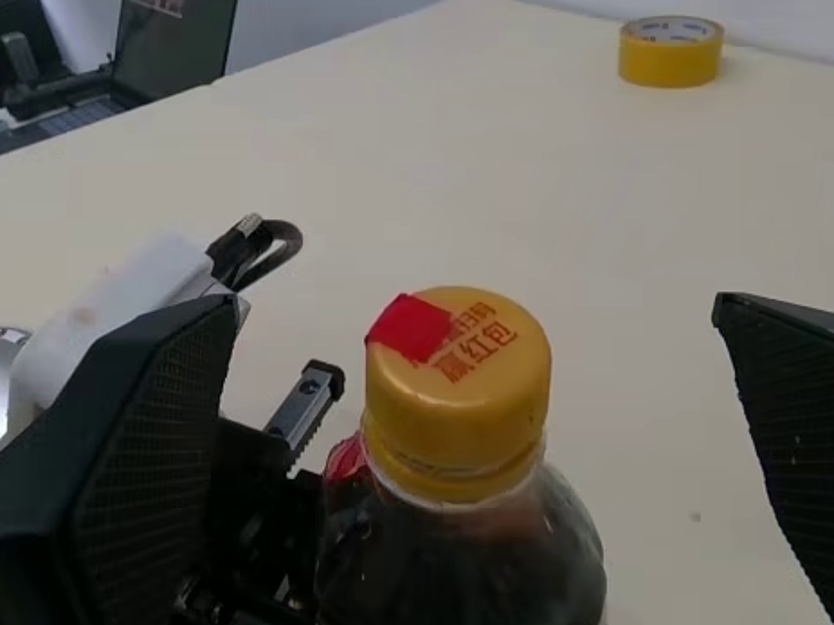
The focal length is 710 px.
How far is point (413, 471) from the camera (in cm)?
10.0
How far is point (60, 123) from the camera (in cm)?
92.2
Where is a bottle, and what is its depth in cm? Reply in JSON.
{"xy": [462, 559], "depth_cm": 11.1}
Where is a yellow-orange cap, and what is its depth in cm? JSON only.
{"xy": [454, 420], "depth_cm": 9.3}
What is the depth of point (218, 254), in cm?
18.9
